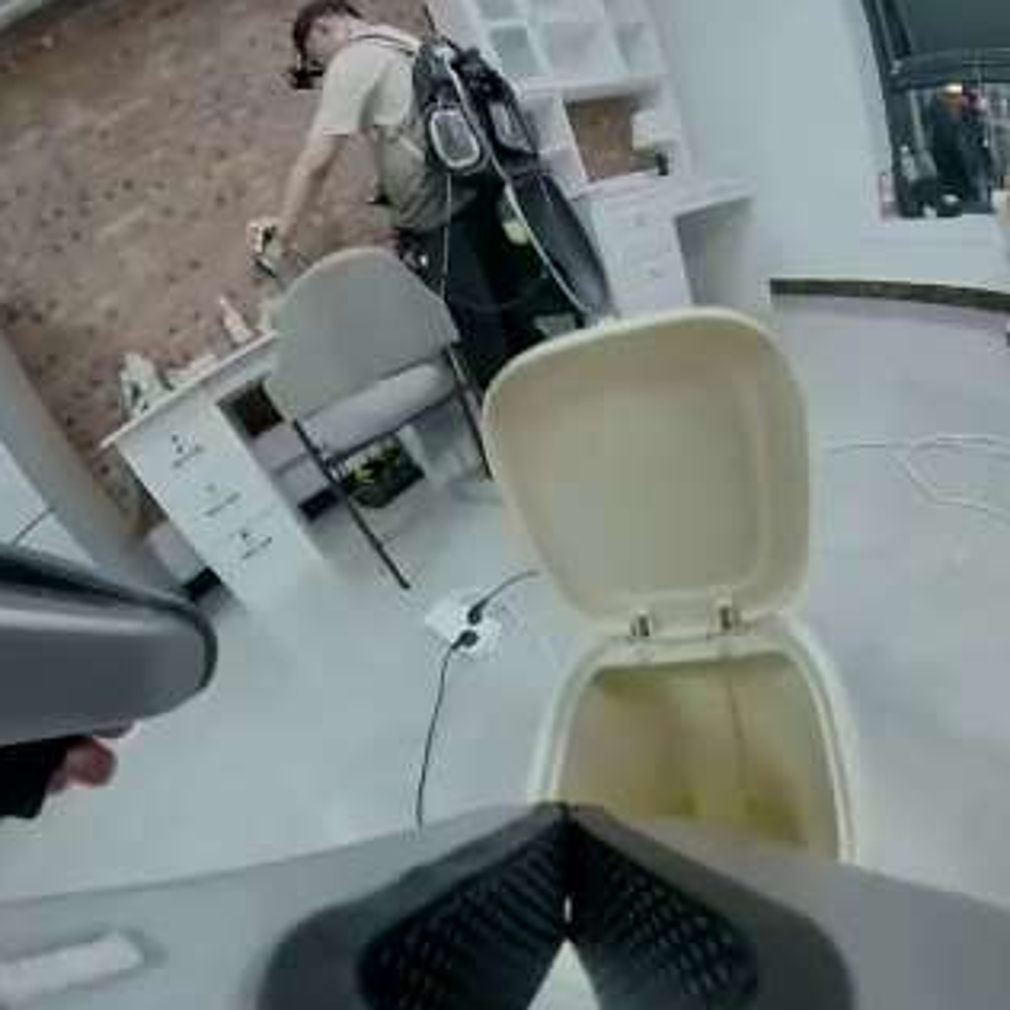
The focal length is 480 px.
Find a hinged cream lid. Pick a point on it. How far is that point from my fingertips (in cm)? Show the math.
Where the fingertips would meet: at (534, 804), depth ≈ 10.7 cm
Hinged cream lid: at (650, 445), depth ≈ 26.5 cm
Ahead = object depth - fingertip depth = 26.5 - 10.7 = 15.8 cm
Right of the fingertips ≈ 5.6 cm
Down from the fingertips ≈ -12.8 cm
Distance = sqrt(ahead^2 + right^2 + down^2) = sqrt(15.8^2 + 5.6^2 + (-12.8)^2) = 21.1 cm
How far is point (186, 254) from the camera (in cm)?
133.2
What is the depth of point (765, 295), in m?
2.146
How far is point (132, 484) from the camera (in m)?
1.550
